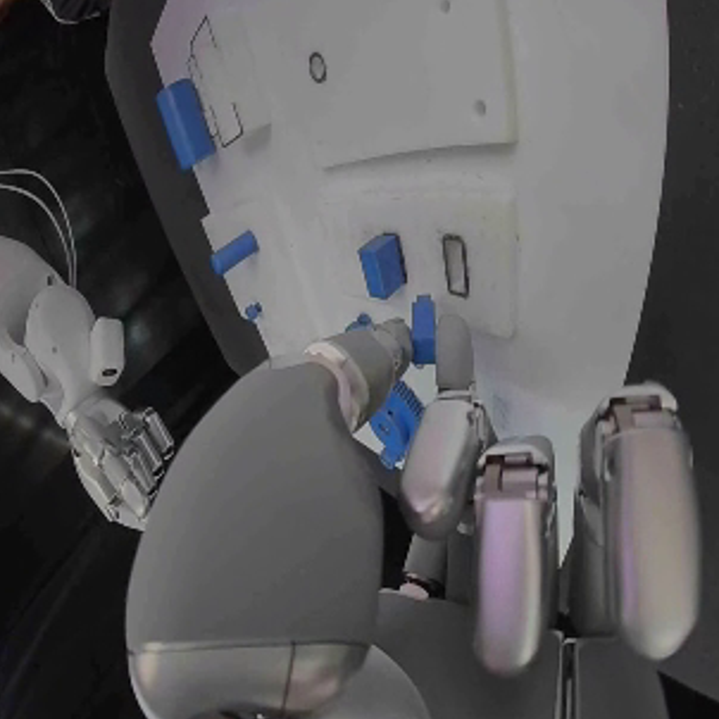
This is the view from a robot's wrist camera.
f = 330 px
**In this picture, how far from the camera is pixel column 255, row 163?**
About 22.5 centimeters.

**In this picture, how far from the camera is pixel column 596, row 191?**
About 8.8 centimeters.

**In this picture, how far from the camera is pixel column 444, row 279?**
About 15.0 centimeters.

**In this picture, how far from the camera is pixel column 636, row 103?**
About 6.5 centimeters.

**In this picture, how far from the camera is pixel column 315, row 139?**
About 16.3 centimeters.

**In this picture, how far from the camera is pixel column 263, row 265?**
About 27.9 centimeters.

